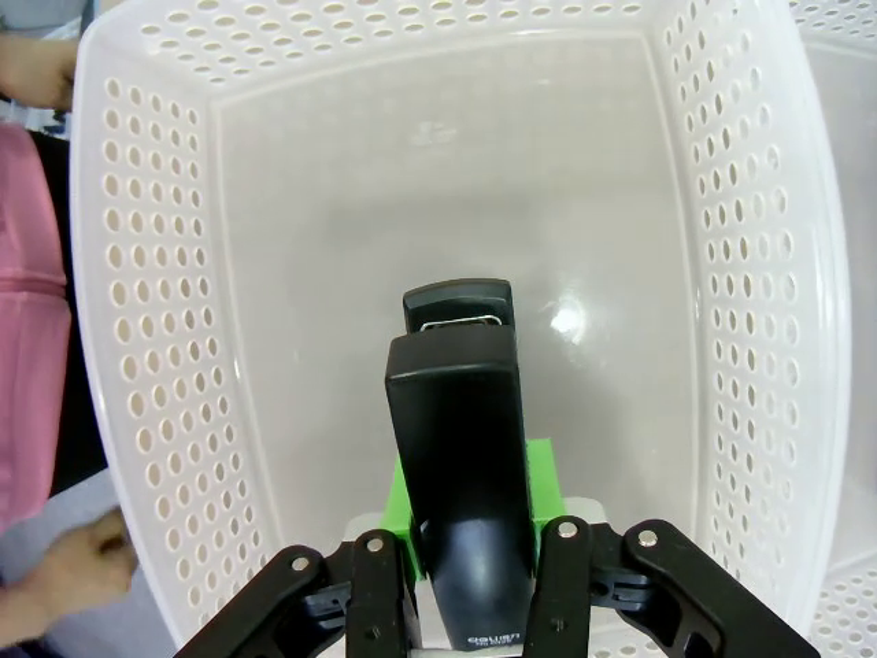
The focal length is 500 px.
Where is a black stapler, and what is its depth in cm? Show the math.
Position in the image: (458, 466)
Opposite edges: (403, 471), (526, 458)
Apparent size = √((526 - 403)² + (471 - 458)²) = 124 px
True size ≈ 2.6 cm
Depth = focal length × true size / apparent size = 500 × 2.6 / 124 = 10.5 cm
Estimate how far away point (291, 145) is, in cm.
18.3
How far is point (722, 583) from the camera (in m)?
0.078
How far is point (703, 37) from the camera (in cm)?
13.1
